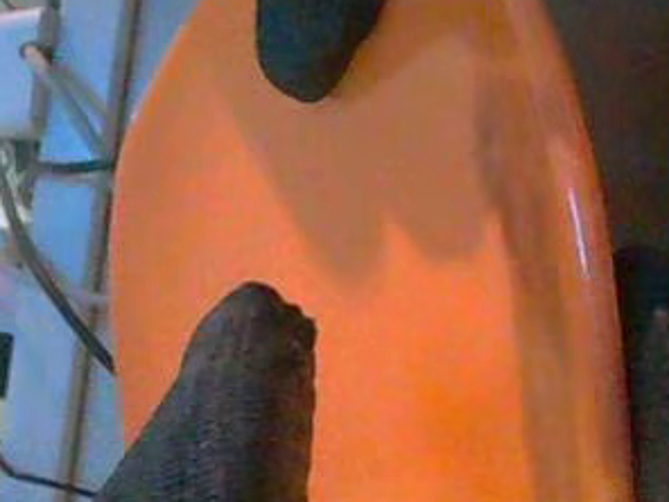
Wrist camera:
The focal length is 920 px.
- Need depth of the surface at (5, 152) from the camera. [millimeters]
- Somewhere near 537 mm.
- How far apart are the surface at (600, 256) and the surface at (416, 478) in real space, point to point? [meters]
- That's roughly 0.08 m.
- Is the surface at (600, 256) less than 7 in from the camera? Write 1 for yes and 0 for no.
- 1
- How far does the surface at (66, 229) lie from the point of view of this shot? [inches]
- The depth is 21 in.
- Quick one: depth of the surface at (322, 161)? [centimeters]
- That's 19 cm.
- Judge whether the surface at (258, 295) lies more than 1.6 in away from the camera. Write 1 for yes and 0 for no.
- 1
